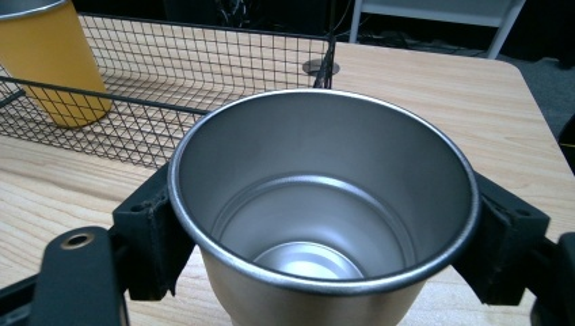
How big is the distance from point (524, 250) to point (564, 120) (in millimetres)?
1695

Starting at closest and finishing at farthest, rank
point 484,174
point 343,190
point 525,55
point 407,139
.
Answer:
point 407,139 → point 343,190 → point 484,174 → point 525,55

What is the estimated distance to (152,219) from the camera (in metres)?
0.064

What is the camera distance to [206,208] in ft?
0.298

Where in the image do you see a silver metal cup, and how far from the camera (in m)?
(319, 224), 0.126 m

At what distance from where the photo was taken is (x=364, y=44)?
1.878 meters

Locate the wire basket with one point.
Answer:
(204, 87)

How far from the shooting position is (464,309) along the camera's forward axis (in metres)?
0.179

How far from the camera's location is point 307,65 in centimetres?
39.4

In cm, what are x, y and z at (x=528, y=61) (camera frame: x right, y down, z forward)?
(137.9, -57.6, 167.3)

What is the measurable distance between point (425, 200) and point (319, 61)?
13.71 inches

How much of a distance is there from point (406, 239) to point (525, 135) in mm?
283

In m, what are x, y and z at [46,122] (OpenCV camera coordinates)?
(-0.258, -0.043, 0.314)

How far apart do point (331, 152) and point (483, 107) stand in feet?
0.981

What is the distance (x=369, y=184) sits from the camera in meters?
0.108

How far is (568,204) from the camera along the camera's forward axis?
0.762ft

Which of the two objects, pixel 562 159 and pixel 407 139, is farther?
pixel 562 159

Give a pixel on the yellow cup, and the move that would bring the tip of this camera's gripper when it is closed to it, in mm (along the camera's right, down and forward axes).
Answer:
(52, 61), offset (-215, -95, 144)

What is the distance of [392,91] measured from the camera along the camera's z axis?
34.7 centimetres

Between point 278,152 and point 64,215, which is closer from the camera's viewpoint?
point 278,152
